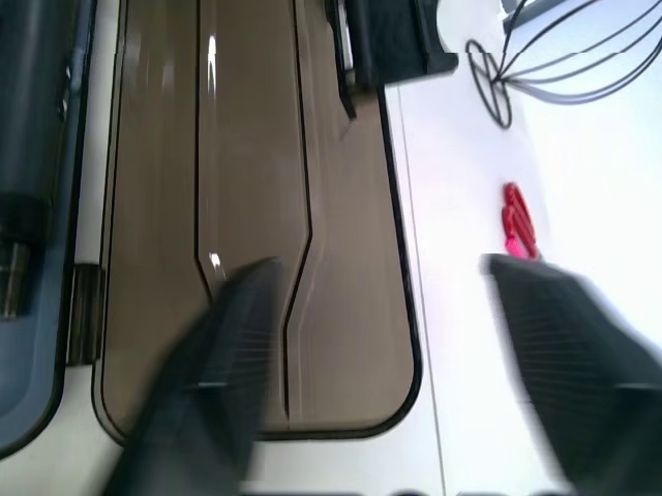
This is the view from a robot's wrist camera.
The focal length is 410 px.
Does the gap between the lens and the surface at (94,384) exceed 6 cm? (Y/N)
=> Y.
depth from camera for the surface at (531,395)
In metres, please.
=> 0.080 m.
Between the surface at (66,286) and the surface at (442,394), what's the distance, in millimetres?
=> 222 mm.
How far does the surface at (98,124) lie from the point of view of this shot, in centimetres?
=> 14.0 cm.
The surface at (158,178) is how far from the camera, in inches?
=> 5.8 in.
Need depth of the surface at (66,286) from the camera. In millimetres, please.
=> 120 mm.
